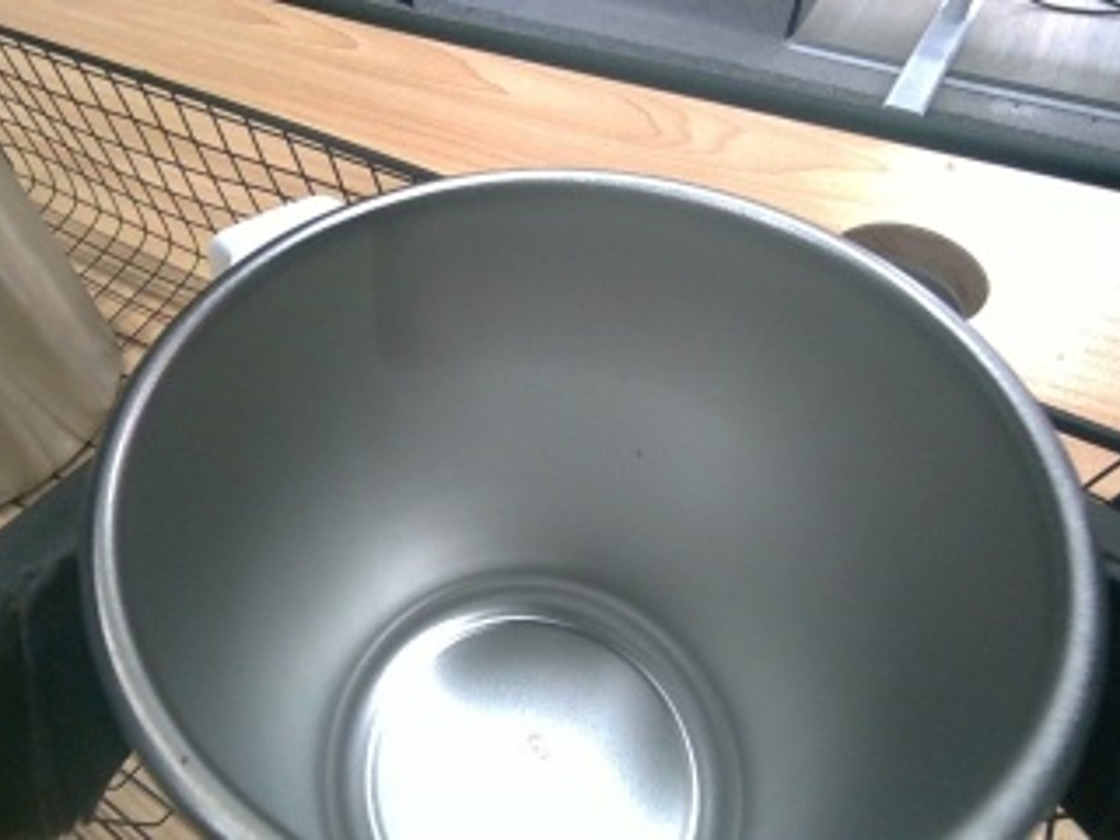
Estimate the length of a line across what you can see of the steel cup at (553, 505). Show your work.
True size: about 8.2 cm
Edges: (96, 505), (1083, 505)
Size in the image = 1083 - 96 = 987 px
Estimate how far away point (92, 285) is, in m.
0.272
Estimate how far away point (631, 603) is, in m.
0.112
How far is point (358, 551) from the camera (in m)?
0.103
